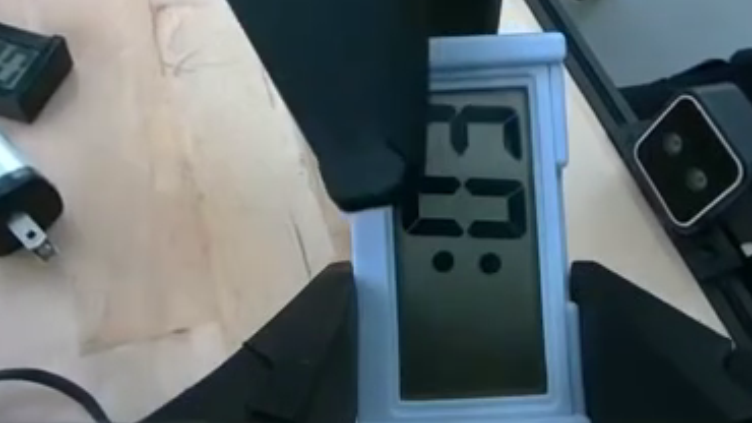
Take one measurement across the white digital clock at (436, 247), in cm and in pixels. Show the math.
Actual span ≈ 3.0 cm
Edge pixels: (353, 251), (563, 242)
Apparent span = √((563 - 353)² + (251 - 242)²) = 210 px
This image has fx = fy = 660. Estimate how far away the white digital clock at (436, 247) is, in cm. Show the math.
Depth = focal length · actual span / apparent span = 660 · 3.0 / 210 = 9.4 cm
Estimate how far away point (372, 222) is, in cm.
9.7
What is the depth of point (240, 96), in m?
0.278
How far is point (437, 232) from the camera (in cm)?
9.7
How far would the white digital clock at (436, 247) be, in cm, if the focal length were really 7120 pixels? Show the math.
Depth = focal length · actual span / apparent span = 7120 · 3.0 / 210 = 101.7 cm
